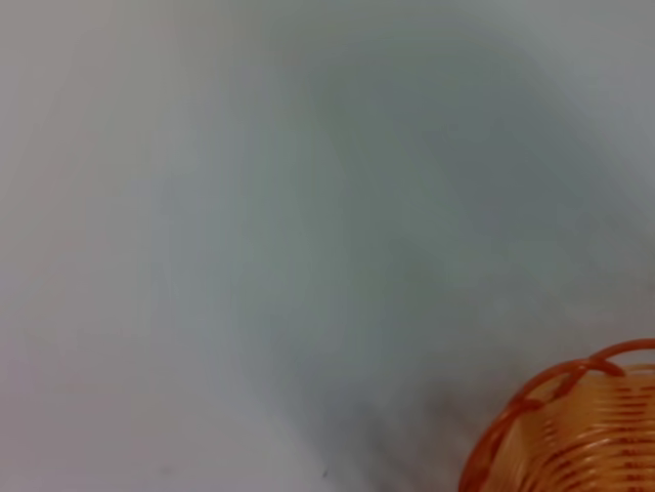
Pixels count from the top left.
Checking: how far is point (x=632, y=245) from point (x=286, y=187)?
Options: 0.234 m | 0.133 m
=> 0.133 m
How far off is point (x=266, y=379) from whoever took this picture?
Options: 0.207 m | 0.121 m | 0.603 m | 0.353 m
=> 0.207 m
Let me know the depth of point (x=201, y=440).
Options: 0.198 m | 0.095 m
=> 0.198 m
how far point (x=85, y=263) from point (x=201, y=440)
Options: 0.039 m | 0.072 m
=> 0.072 m
